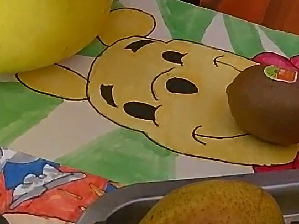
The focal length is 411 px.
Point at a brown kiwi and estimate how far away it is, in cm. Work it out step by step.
Position in the image: (276, 103)
Edges: (261, 64), (291, 144)
Size in pixels = sqrt((291 - 261)^2 + (144 - 64)^2) = 85 px
True size ≈ 5.5 cm
Depth = focal length * true size / size in pixels = 411 * 5.5 / 85 = 26.6 cm
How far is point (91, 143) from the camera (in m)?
0.233
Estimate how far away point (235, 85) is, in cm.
26.1
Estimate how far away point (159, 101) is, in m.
0.285
